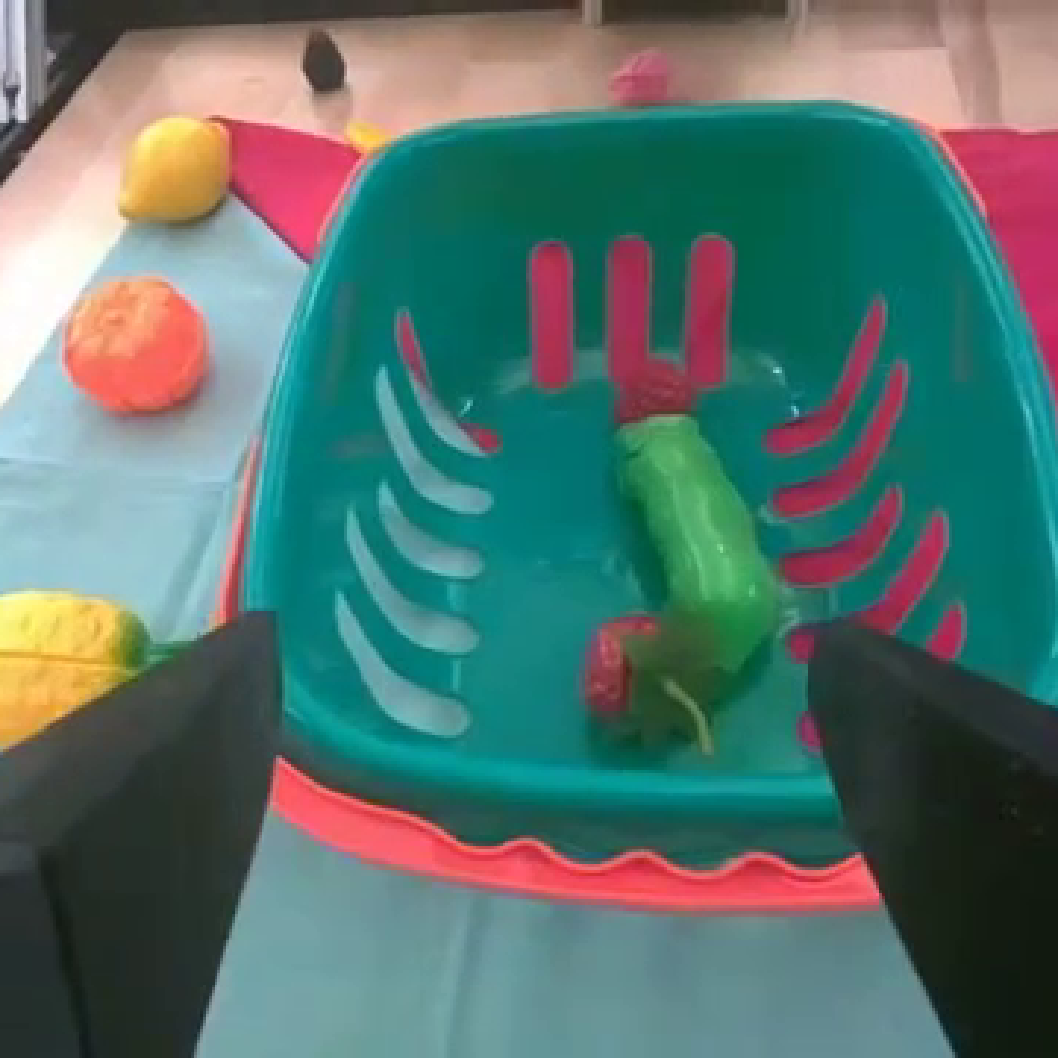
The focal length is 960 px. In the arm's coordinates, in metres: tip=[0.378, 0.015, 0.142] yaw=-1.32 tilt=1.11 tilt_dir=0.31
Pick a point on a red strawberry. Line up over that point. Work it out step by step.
Red strawberry: pixel (609, 677)
Going straight down, the gripper lands at: (564, 912)
Error right in the picture ≈ 0.016 m
Error up in the picture ≈ 0.085 m
Picture right, in the arm's axes = (cos(yaw), sin(yaw)) = (cos(-1.32), sin(-1.32)) = (0.248, -0.969)
Picture up, in the arm's axes = (-sin(yaw), cos(yaw)) = (0.969, 0.248)
Move = error right * picture right + error up * picture up = 0.016 * (0.248, -0.969) + 0.085 * (0.969, 0.248) = (0.086, 0.006) m
New position = tip + move = (0.378, 0.015) + (0.086, 0.006) = (0.464, 0.021) m
Distance to move = sqrt(0.086^2 + 0.006^2) = 0.086 m
Lined up already (within 0.02 m)? 0.086 >= 0.02, so no
